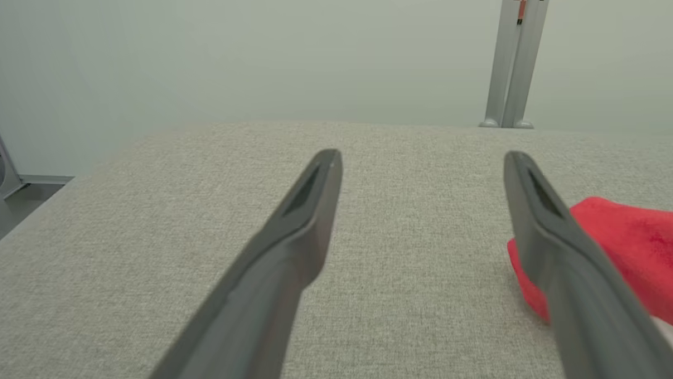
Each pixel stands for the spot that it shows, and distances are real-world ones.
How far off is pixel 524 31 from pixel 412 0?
20.4cm

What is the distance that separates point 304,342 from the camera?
0.236 meters

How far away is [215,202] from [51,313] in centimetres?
12.0

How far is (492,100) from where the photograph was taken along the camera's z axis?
71.4cm

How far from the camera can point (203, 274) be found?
284mm

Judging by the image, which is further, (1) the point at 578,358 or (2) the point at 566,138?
(2) the point at 566,138

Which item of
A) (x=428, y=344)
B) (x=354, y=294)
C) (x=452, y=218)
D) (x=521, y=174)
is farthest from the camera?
(x=452, y=218)

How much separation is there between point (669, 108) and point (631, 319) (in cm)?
86.5

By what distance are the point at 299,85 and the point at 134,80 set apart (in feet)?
0.990

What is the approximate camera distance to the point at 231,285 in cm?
7.4

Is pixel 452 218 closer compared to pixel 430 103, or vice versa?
pixel 452 218

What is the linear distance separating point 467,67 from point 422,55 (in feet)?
0.279

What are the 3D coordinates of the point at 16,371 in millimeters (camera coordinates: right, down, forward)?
(-165, 95, 245)

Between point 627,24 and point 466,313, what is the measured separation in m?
0.657

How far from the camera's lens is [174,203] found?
0.352 meters

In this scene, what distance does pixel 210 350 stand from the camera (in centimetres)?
6.4

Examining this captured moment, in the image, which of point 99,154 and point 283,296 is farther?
point 99,154

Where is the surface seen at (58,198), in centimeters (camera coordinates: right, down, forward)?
(-24.5, 0.6, 40.3)

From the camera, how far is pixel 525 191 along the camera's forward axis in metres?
0.087

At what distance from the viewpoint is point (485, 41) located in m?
0.653

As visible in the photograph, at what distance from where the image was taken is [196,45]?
73.2 cm

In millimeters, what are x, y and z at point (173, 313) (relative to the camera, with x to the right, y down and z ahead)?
(-93, 71, 263)

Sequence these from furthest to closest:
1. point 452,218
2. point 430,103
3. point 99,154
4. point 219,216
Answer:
1. point 99,154
2. point 430,103
3. point 219,216
4. point 452,218
